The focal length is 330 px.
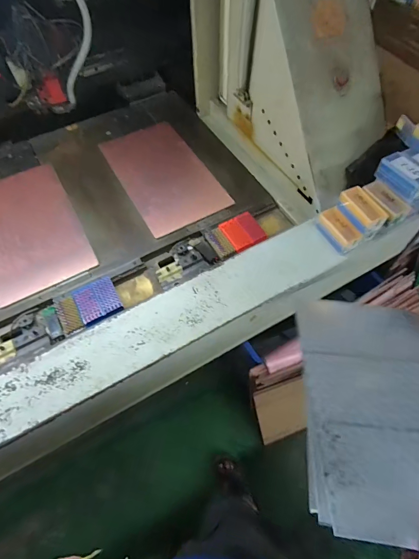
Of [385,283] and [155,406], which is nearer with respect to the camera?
[385,283]

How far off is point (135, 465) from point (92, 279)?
3.274ft

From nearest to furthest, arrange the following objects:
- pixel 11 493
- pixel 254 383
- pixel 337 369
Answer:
pixel 337 369, pixel 254 383, pixel 11 493

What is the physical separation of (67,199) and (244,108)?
663mm

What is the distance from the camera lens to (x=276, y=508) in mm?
1284

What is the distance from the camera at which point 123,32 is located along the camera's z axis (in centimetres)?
127.6

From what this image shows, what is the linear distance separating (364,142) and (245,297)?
611mm

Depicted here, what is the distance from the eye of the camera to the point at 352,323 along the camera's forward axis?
2.775 feet

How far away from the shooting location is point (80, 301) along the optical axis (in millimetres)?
885

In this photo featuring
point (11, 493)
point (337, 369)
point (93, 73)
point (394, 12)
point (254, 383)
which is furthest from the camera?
point (11, 493)

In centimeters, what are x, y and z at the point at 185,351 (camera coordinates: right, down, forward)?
(-5.9, 17.7, 80.9)

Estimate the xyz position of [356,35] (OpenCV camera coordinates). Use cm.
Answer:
(40.5, -66.9, 90.2)

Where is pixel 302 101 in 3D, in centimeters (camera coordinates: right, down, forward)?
(25.5, -48.9, 90.0)

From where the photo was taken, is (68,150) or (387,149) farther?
(68,150)

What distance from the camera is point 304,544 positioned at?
3.980 ft

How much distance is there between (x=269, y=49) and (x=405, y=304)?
0.939 metres

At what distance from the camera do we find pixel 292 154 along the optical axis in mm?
1004

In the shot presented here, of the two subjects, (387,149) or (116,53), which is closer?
(387,149)

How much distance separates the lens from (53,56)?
1.070 meters

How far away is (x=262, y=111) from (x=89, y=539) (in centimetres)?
175.3

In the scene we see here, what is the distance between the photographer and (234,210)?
106.7 cm

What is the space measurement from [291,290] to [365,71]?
0.657 metres

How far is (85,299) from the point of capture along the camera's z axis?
89.0cm
